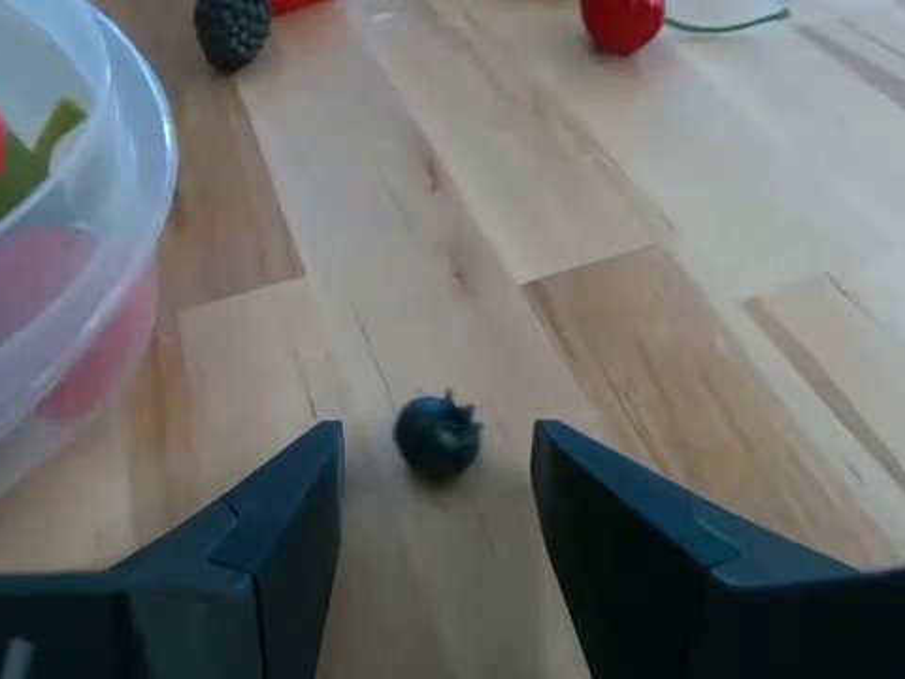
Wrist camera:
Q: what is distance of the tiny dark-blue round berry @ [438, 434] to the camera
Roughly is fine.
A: Approximately 108 mm.
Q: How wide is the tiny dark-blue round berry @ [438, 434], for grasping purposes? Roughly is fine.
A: Approximately 15 mm.
